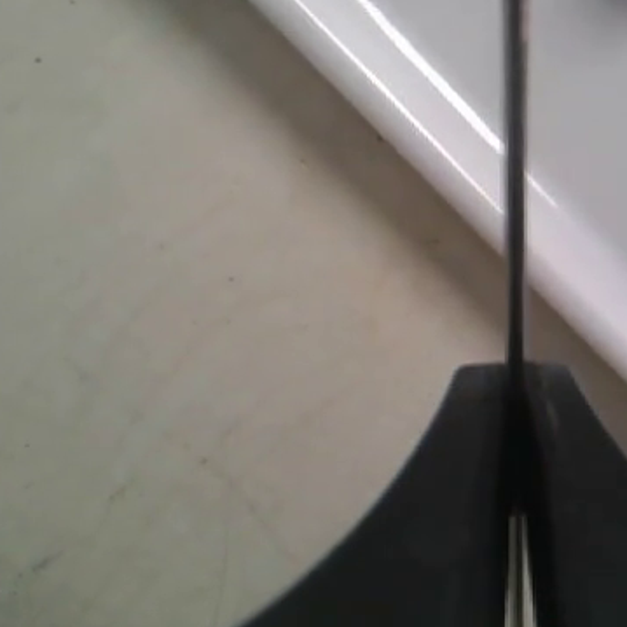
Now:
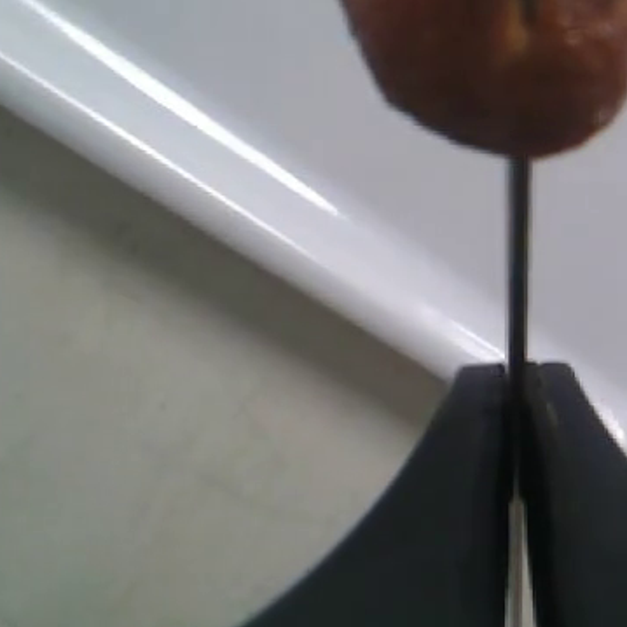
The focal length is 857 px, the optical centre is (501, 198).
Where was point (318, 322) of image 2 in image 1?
[572, 351]
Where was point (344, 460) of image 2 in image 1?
hidden
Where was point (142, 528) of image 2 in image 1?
hidden
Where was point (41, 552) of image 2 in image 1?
[325, 499]
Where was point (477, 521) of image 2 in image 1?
on the gripper
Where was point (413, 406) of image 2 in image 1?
out of view
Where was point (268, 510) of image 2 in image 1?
hidden
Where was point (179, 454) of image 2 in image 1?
hidden
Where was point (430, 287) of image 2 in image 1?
out of view
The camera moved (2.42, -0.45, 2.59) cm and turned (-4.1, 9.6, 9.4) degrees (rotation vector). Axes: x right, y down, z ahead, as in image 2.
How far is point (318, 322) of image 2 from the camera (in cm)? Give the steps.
In image 1: (572, 351)
Lens distortion: small
Corrected for the turn = (572, 351) rotated by (4.1, -9.6, -9.4) degrees = (447, 287)
Shift in x = 447 - 318 = 129 px
Pixels from centre = 447 - 501 = -54 px
Depth = (focal length · move right - pixels from centre · move ahead) / shift = (857 · 2.42 - (-54) · 2.59) / 129 = (2073.94 - (-139.86)) / 129 = 2213.8 / 129 = 17.2 cm
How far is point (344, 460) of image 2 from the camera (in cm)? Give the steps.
In image 1: hidden, so can't triangulate
Depth by eye ≈ 17.7 cm
